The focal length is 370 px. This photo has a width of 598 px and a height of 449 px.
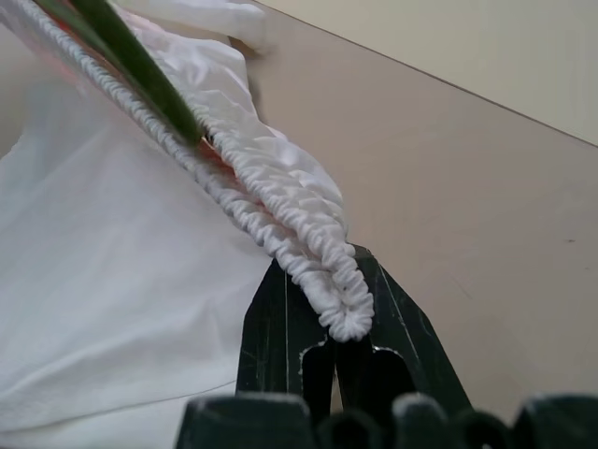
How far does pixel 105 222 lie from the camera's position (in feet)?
0.666

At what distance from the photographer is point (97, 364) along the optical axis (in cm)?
15.5

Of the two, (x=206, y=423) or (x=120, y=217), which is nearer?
(x=206, y=423)

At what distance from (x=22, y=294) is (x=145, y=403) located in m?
0.094

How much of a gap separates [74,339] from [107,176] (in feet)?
0.321

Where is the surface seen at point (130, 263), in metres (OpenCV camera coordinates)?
(-0.082, 0.020, 0.185)

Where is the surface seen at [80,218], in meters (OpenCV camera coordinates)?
(-0.120, -0.002, 0.206)

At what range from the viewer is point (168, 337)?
0.522 feet

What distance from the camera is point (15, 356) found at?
0.164 m

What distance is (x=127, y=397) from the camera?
148 mm

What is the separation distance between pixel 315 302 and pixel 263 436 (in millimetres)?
22

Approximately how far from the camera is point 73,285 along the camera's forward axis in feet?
0.596

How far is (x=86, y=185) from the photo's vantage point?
0.712 feet

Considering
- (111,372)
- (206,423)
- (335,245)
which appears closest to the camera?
(206,423)

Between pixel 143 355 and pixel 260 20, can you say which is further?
pixel 260 20

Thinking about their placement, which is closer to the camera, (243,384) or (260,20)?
(243,384)

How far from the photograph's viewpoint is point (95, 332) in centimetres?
16.3

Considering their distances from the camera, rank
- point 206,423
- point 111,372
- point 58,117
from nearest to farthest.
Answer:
point 206,423 → point 111,372 → point 58,117

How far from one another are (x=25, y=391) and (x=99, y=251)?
0.070m

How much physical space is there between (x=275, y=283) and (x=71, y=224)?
18.4 centimetres

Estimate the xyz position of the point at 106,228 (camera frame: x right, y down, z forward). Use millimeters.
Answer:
(-103, 3, 200)

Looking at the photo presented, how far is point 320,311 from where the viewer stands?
0.062 metres
